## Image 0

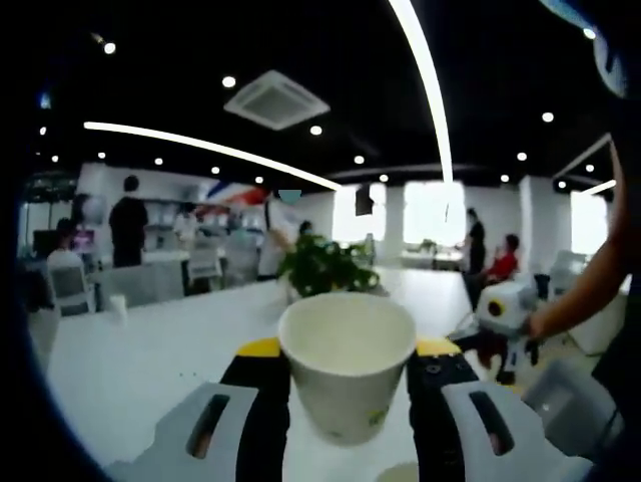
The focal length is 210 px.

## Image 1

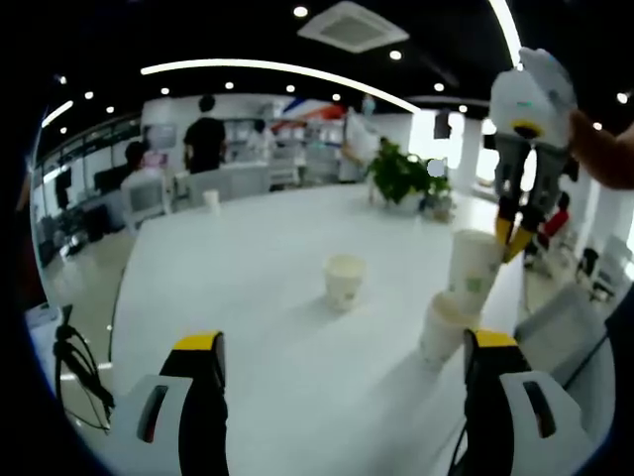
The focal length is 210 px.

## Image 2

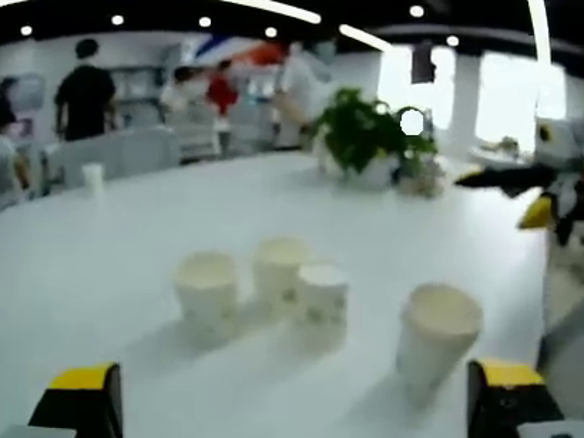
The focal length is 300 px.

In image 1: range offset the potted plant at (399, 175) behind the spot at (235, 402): 60 cm
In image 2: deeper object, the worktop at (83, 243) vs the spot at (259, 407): the worktop at (83, 243)
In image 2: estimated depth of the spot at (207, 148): 292 cm
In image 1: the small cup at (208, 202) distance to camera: 77 cm
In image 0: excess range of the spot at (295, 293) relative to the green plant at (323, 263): 19 cm
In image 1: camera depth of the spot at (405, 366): 26 cm
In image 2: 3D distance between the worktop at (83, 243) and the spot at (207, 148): 258 cm
